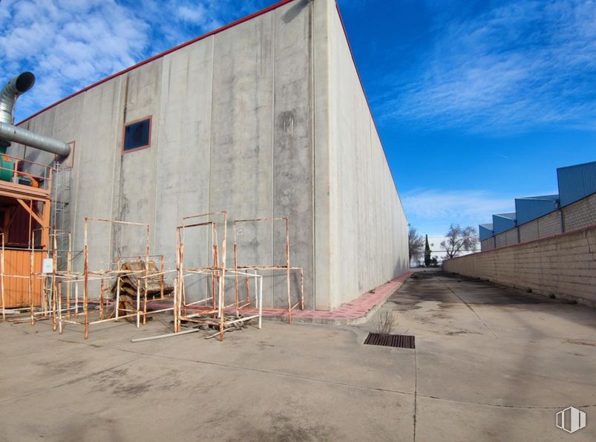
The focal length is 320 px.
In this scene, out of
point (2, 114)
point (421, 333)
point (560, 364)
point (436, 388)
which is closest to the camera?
point (436, 388)

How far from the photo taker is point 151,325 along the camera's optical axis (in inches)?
311

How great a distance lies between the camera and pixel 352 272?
36.1 feet

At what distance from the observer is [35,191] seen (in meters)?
12.7

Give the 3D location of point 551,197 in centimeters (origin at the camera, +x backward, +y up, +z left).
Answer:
(-4209, 309, -3304)

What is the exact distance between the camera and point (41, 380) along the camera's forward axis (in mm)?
4109

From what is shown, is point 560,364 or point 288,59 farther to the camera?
point 288,59

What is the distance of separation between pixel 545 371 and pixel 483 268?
80.8 ft

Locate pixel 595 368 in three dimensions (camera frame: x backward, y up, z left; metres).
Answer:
(-4.24, -1.94, -3.90)

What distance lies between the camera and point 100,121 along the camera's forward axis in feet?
47.1

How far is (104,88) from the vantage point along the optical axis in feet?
47.5

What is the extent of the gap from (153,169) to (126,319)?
571cm

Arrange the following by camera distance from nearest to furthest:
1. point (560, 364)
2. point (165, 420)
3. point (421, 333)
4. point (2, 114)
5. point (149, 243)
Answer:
point (165, 420) → point (560, 364) → point (421, 333) → point (149, 243) → point (2, 114)

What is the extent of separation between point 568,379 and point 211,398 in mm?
4177

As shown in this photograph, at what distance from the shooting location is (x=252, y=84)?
33.8ft

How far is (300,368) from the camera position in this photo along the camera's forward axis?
4414mm

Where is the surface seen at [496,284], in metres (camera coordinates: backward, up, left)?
(-20.64, -4.03, -12.65)

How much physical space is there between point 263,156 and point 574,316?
9074 millimetres

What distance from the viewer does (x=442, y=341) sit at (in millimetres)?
5836

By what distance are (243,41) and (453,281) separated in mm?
23318

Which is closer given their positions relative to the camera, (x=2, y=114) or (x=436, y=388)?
(x=436, y=388)

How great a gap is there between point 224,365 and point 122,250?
9.82m

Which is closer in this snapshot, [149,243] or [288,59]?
[288,59]
